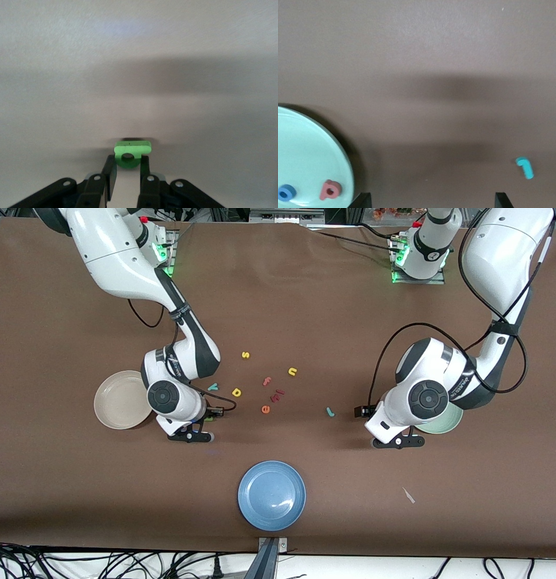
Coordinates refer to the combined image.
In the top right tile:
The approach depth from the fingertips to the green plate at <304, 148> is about 12.1 centimeters.
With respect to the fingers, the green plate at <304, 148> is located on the left.
